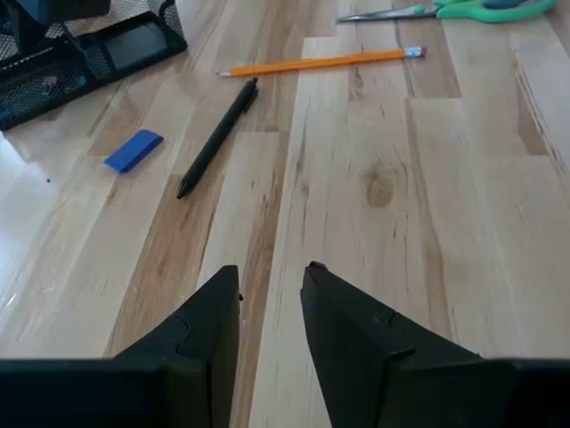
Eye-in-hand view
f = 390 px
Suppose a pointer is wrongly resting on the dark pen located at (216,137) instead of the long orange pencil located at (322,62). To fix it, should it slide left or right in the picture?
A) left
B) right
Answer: B)
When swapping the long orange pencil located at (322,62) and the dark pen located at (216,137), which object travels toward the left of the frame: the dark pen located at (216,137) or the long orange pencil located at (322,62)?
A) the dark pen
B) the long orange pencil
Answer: B)
